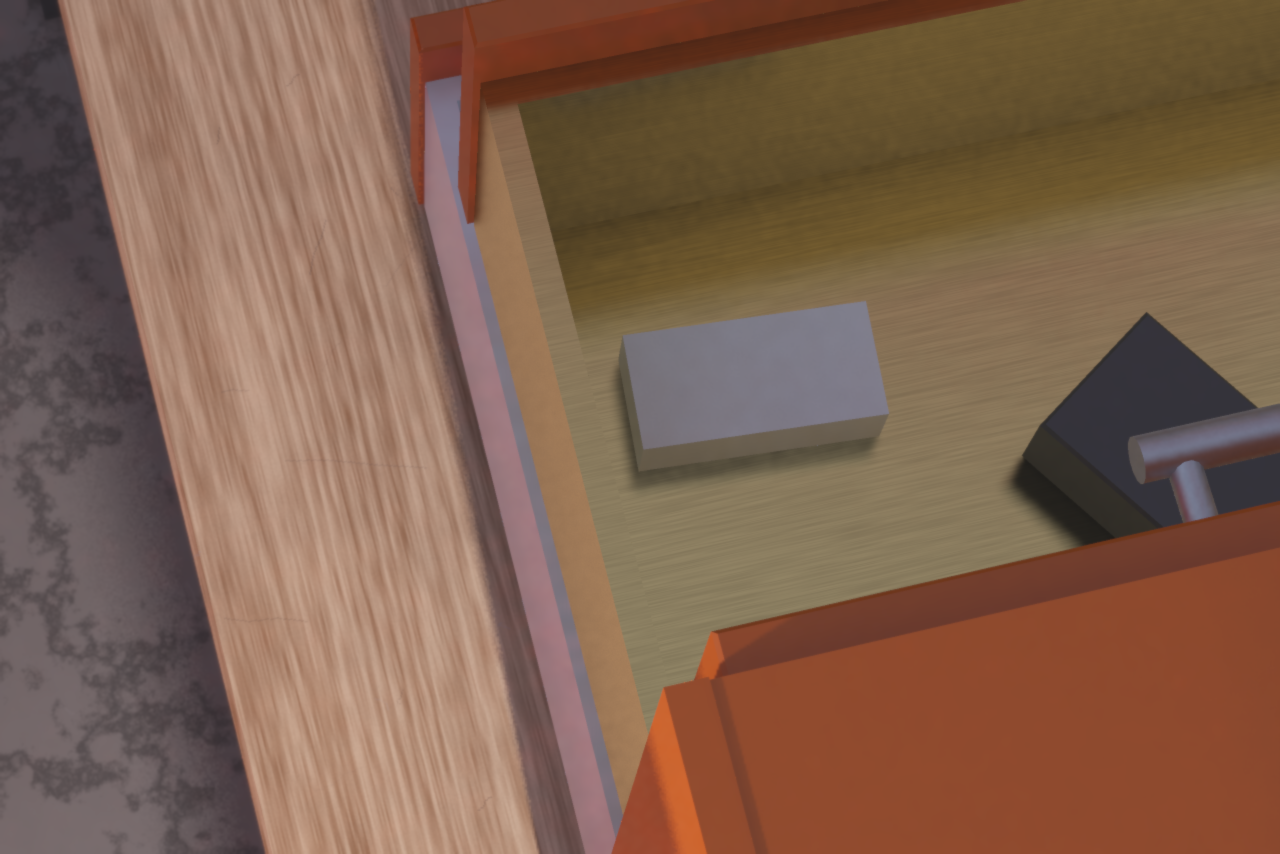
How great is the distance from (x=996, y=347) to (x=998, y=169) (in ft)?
0.183

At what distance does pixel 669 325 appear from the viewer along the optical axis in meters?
0.919

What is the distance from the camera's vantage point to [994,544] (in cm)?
90.5

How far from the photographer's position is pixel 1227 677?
621 millimetres

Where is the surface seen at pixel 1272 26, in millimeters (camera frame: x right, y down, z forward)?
(181, -115, 914)

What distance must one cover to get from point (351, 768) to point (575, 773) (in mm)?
81

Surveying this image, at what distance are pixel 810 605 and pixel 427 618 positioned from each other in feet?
0.603

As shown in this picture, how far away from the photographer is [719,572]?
0.897 meters

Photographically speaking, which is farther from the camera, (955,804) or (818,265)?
(818,265)

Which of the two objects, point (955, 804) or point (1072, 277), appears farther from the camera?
point (1072, 277)

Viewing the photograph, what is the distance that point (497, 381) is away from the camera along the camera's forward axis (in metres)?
0.958

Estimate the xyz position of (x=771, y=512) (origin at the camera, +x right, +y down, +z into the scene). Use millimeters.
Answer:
(37, 24, 903)

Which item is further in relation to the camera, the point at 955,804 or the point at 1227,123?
the point at 1227,123

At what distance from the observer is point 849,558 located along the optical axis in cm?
90.0

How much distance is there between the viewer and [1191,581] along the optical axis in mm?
627

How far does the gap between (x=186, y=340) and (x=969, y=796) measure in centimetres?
50.8

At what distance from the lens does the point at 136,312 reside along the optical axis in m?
1.064

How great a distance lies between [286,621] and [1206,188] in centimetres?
32.4

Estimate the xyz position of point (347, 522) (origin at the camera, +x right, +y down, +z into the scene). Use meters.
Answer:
(-0.096, 0.031, 1.045)

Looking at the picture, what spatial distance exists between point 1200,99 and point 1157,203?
37 mm

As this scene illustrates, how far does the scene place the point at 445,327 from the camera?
1.069 meters
